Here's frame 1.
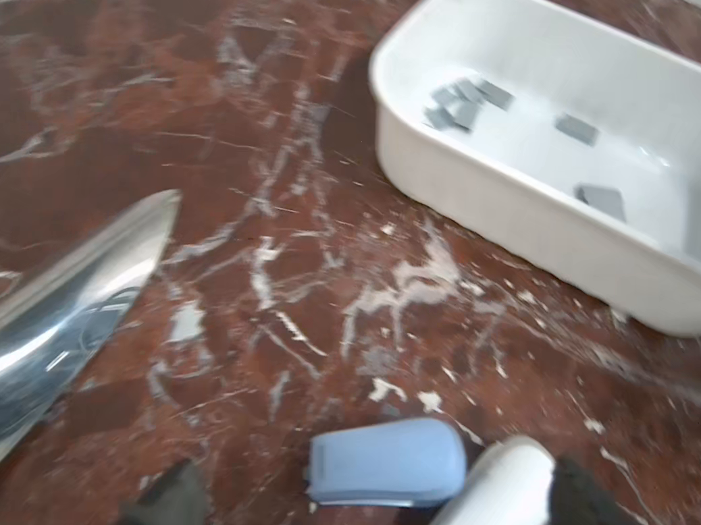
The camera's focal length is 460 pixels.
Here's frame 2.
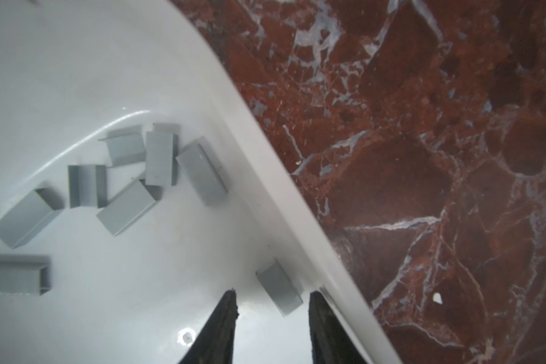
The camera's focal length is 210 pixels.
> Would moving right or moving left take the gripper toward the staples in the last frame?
left
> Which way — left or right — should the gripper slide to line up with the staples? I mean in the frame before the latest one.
right
